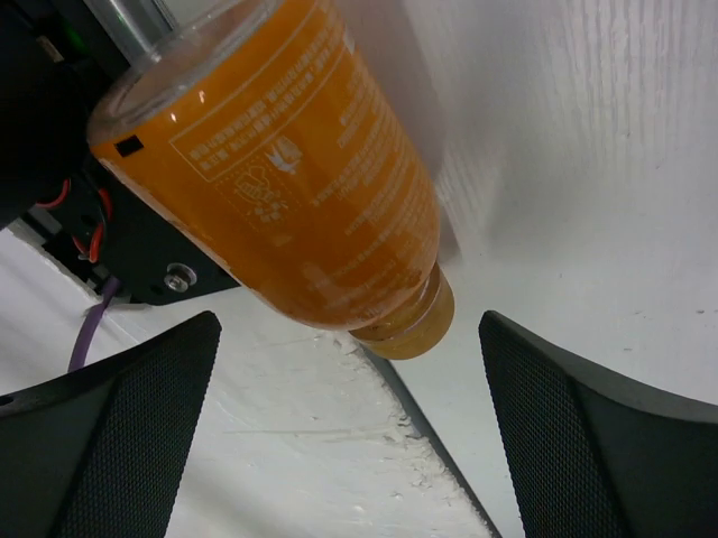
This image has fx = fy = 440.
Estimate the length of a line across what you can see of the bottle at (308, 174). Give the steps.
Physical size ≈ 5.6 cm
Edges: (227, 270), (380, 91)
Size in the image = sqrt((380 - 227)^2 + (270 - 91)^2) = 235 px
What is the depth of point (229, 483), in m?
0.374
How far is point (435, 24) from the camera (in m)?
0.118
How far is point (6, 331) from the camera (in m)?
0.268
